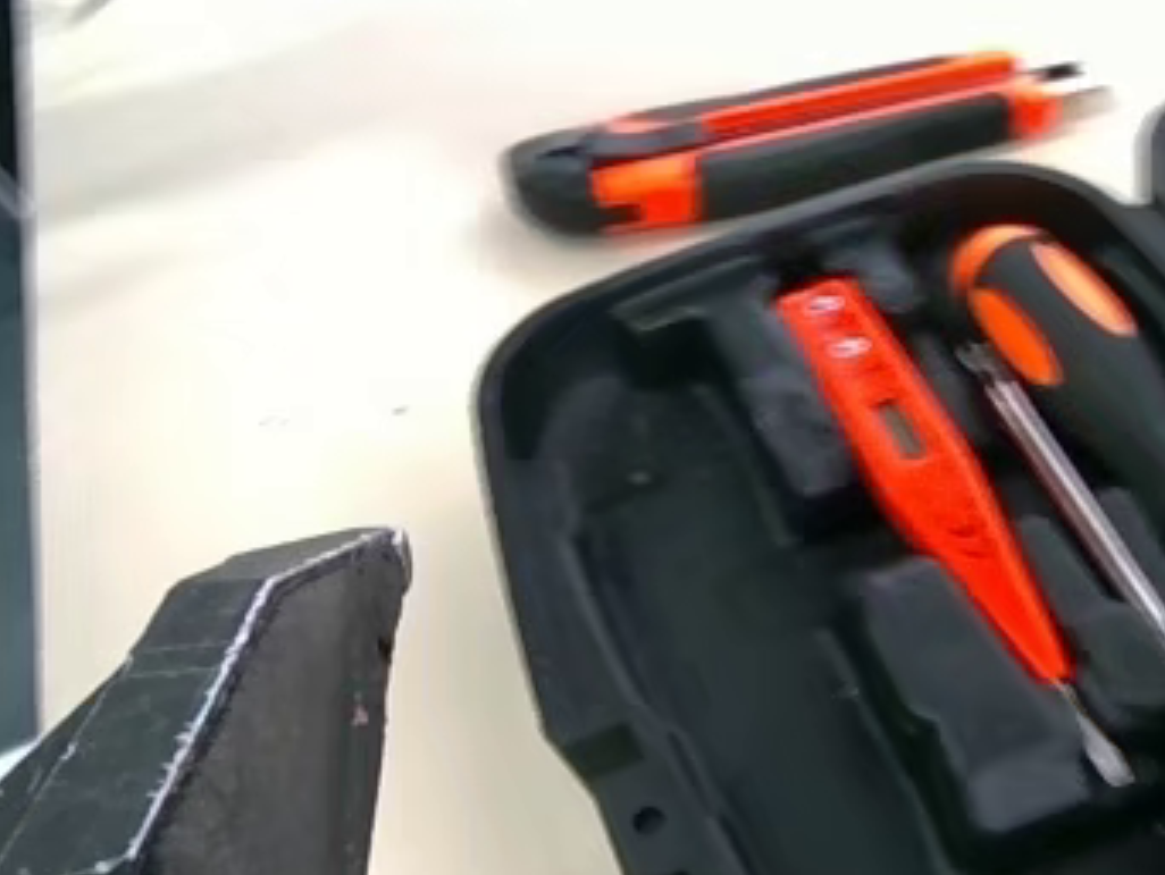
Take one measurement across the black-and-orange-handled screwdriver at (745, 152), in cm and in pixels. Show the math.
True size ≈ 15.1 cm
Endpoints: (514, 196), (1097, 87)
Size in pixels = sqrt((1097 - 514)^2 + (196 - 87)^2) = 593 px
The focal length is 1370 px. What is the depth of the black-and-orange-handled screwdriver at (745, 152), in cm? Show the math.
Distance from the camera = focal length * true size / size in pixels = 1370 * 15.1 / 593 = 34.9 cm
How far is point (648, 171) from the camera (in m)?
0.328
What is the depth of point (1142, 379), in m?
0.251
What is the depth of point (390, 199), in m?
0.358
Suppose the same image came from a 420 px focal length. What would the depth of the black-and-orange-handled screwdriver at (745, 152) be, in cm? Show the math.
Distance from the camera = focal length * true size / size in pixels = 420 * 15.1 / 593 = 10.7 cm
